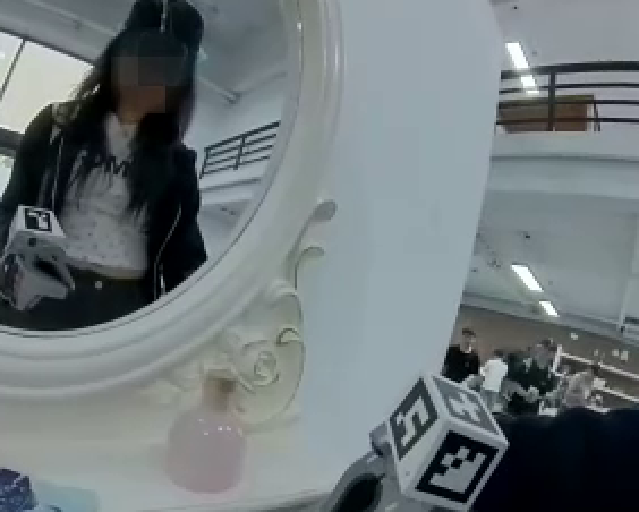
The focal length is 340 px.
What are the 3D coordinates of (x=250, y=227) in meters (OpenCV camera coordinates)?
(-0.078, -0.034, 0.393)

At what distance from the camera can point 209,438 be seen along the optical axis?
0.258 meters

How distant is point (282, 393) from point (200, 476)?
18.8 cm

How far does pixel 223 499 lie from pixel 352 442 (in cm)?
39.7

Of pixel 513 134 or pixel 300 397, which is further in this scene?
pixel 513 134

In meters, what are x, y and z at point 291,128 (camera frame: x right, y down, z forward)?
(-0.034, -0.161, 0.433)

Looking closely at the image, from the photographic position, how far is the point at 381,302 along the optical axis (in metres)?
0.595

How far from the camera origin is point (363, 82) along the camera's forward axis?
49.9 cm

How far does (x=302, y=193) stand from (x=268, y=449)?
0.318m

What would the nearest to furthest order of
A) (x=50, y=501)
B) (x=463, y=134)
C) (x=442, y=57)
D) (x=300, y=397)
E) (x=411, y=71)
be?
(x=50, y=501) → (x=300, y=397) → (x=411, y=71) → (x=442, y=57) → (x=463, y=134)

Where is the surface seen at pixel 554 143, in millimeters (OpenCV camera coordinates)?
(1860, -975, 2543)

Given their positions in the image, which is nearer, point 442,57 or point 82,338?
point 82,338

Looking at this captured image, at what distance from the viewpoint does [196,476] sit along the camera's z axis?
0.788 ft

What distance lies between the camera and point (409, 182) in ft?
2.052

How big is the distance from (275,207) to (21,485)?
1.204 feet

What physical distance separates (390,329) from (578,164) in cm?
272.8

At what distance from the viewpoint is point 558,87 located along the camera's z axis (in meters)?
2.845

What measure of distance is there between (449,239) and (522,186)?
2.417 meters

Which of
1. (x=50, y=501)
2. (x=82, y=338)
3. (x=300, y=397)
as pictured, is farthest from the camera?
(x=300, y=397)

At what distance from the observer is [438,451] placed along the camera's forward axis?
19.9 centimetres

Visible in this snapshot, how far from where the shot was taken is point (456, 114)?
30.15 inches

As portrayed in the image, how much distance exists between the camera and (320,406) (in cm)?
49.2

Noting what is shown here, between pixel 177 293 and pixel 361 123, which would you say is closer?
pixel 177 293
